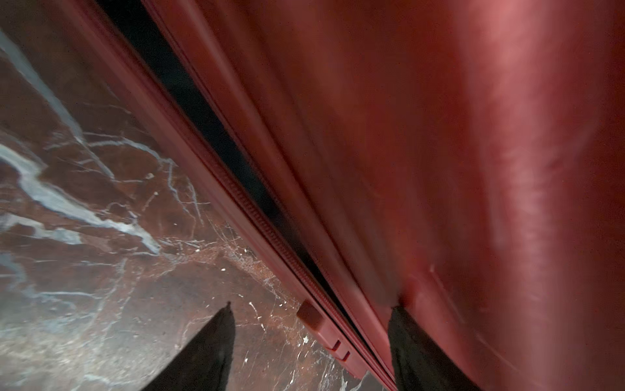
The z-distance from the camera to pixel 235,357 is 9 inches.
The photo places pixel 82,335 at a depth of 6 inches.
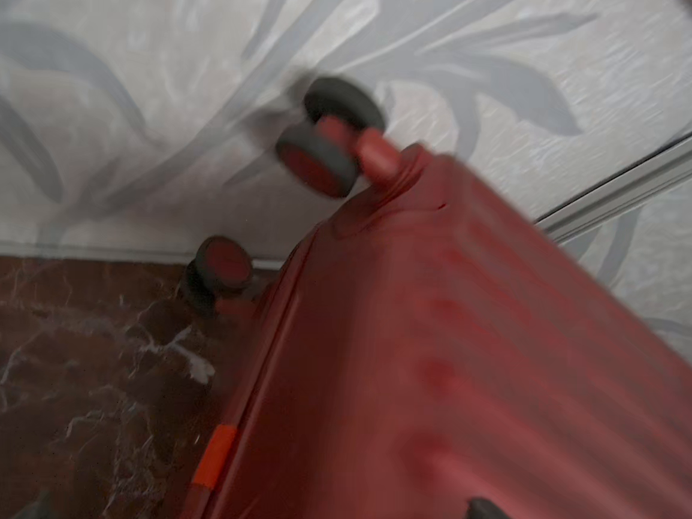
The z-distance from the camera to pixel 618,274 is 24 inches.
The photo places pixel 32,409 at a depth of 10 inches.
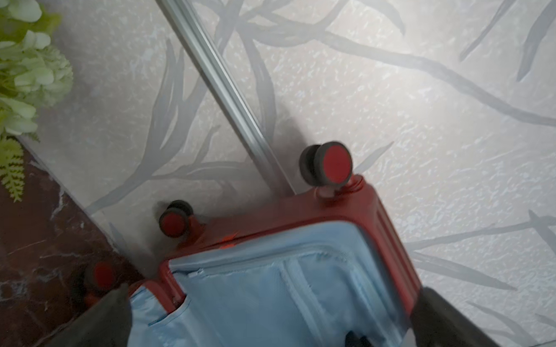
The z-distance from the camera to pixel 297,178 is 22 inches.
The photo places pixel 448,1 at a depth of 16 inches.
